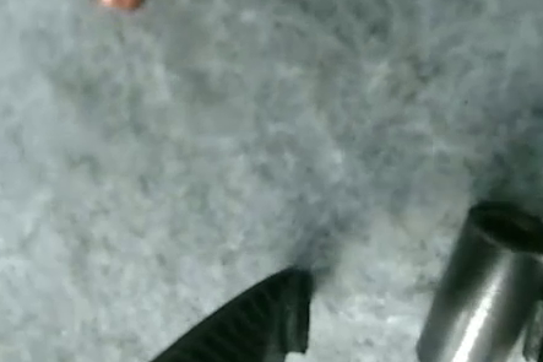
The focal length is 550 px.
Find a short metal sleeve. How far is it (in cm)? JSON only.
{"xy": [487, 296], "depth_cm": 9.7}
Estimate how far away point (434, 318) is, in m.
0.11
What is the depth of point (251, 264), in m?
0.11
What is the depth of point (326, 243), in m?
0.11
